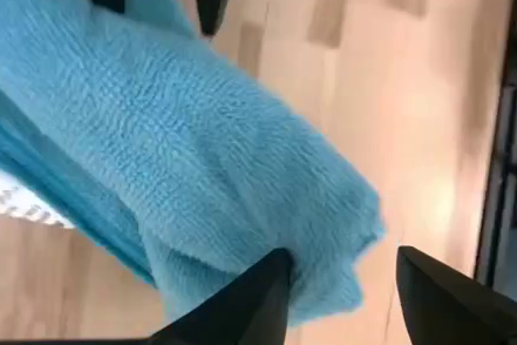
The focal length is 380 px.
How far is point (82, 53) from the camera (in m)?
0.110
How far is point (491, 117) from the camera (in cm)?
21.3
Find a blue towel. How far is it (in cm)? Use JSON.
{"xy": [84, 95], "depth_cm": 11.1}
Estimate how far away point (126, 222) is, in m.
0.140
